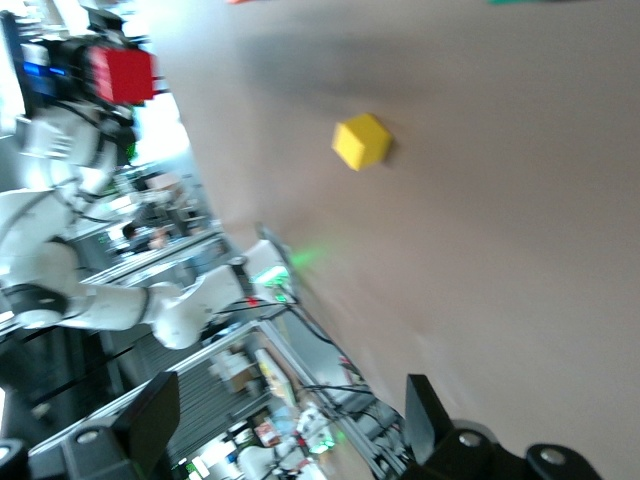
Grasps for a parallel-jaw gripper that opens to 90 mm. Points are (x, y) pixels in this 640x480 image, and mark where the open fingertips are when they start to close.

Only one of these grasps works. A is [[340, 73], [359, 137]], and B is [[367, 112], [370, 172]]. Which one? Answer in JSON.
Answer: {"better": "B", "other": "finger_hits_object"}

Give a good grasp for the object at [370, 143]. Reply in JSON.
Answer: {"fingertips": [[357, 108], [375, 170]]}

